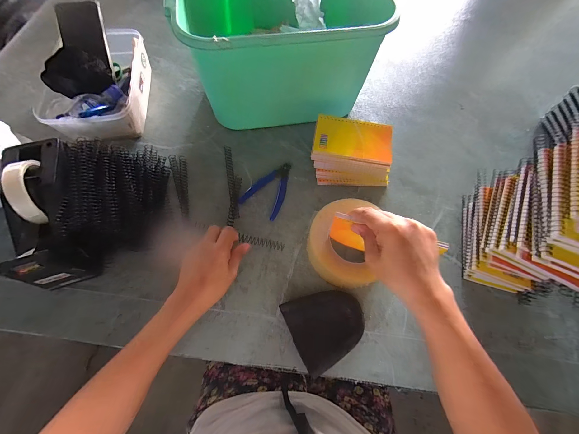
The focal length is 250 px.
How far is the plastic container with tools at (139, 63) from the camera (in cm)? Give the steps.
Edges: (90, 0), (91, 139)
Physical size across the line of sight ≈ 26.5 cm
Size in pixels = √((91 - 90)² + (139 - 0)²) = 139 px
Depth = focal length × physical size / size in pixels = 250 × 26.5 / 139 = 47.7 cm
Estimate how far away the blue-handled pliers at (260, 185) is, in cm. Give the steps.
Edges: (239, 203), (291, 165)
Physical size across the line of sight ≈ 11.4 cm
Size in pixels = √((291 - 239)² + (203 - 165)²) = 64 px
Depth = focal length × physical size / size in pixels = 250 × 11.4 / 64 = 44.5 cm
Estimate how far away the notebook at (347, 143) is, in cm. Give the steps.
Edges: (314, 133), (391, 146)
Physical size across the line of sight ≈ 13.3 cm
Size in pixels = √((391 - 314)² + (146 - 133)²) = 78 px
Depth = focal length × physical size / size in pixels = 250 × 13.3 / 78 = 42.6 cm
